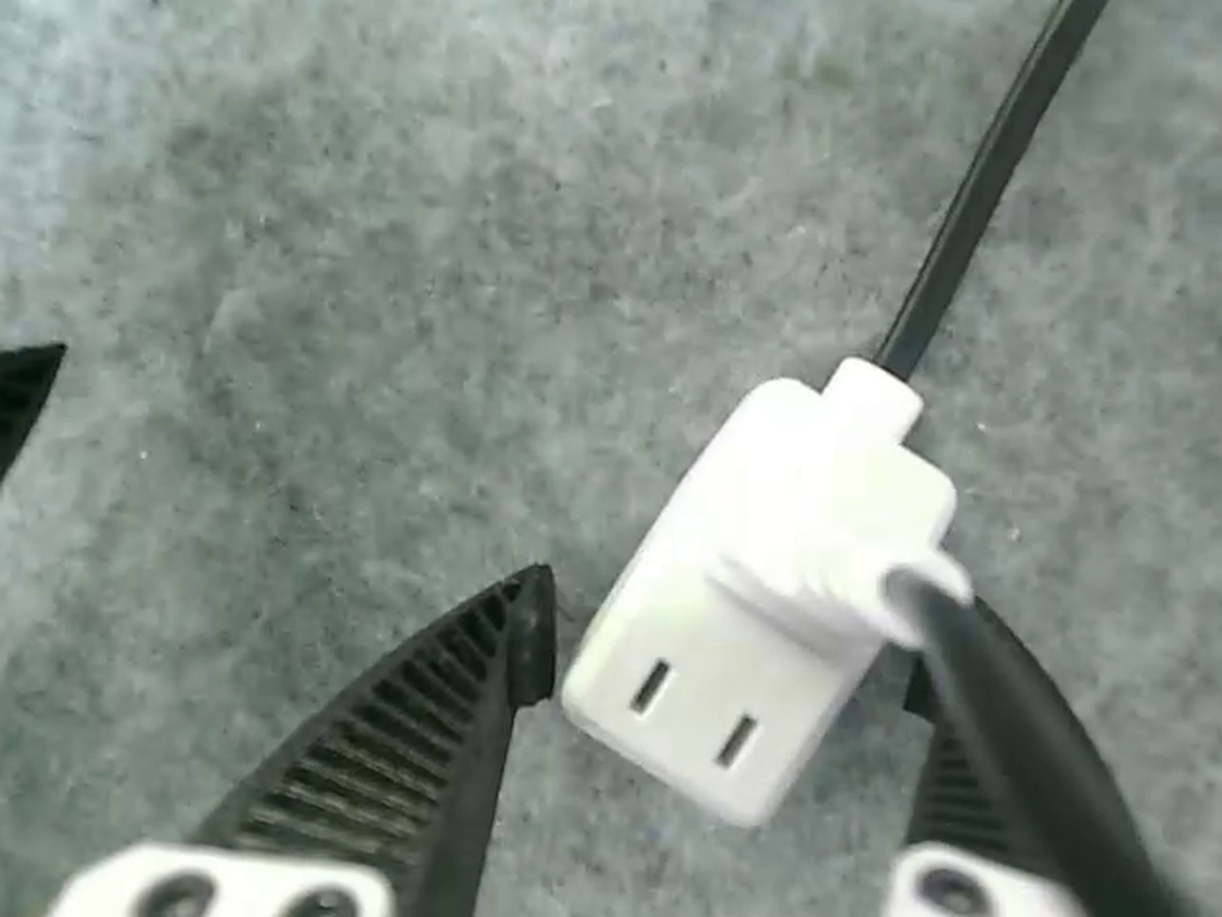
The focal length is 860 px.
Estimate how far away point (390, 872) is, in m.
0.08
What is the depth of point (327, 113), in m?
0.14
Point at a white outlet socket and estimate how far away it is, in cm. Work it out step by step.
Position in the image: (764, 575)
Edges: (649, 773), (920, 412)
Apparent span = sqrt((920 - 649)**2 + (773 - 412)**2) = 451 px
Physical span ~ 6.3 cm
Distance = focal length * physical span / apparent span = 860 * 6.3 / 451 = 12.0 cm
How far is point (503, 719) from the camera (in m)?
0.11
